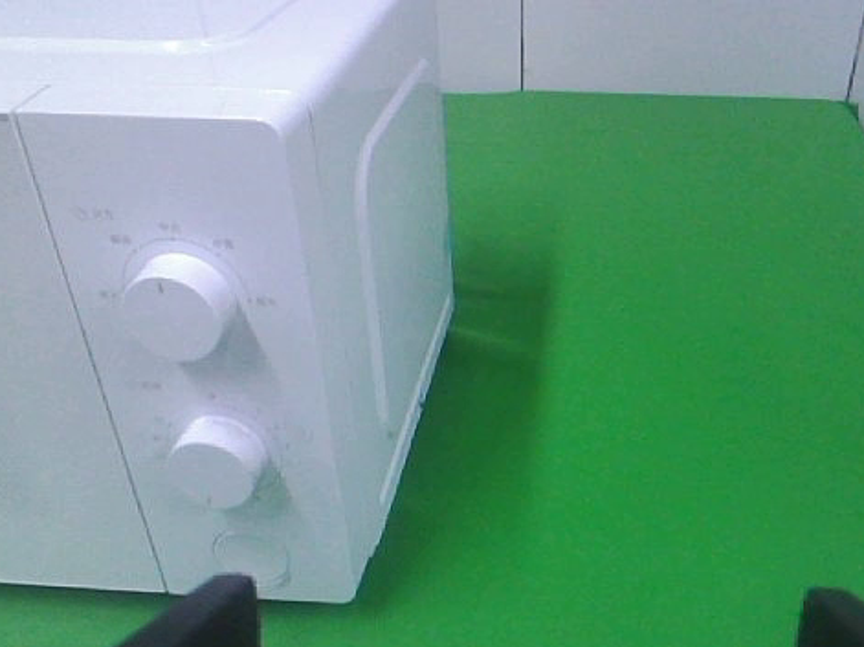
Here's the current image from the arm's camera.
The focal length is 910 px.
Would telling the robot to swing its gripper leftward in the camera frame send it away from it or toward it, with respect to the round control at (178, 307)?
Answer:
toward it
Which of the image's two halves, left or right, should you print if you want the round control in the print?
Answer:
left
